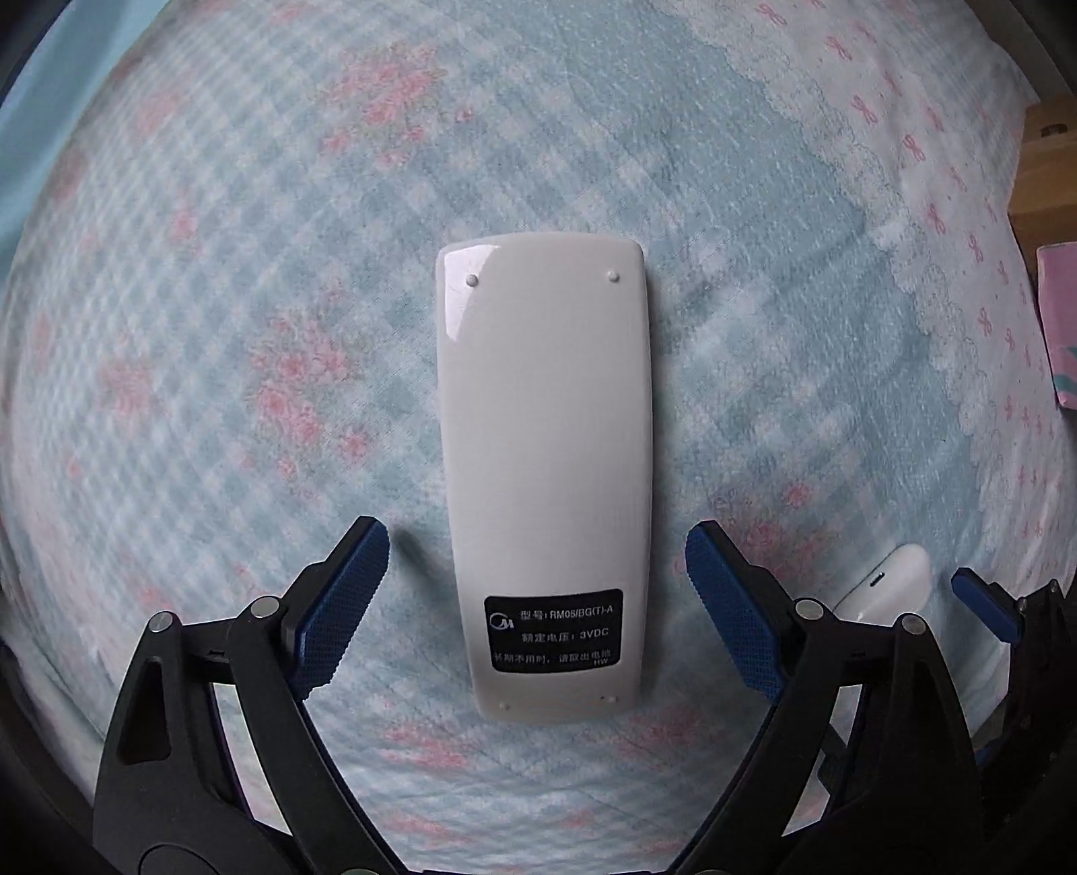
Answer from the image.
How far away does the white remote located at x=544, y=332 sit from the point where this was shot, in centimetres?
10.0 centimetres.
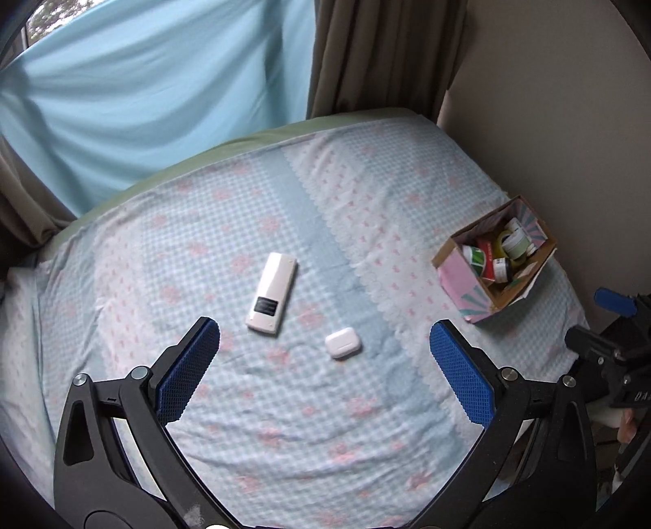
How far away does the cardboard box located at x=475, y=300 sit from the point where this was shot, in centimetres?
41.0 centimetres.
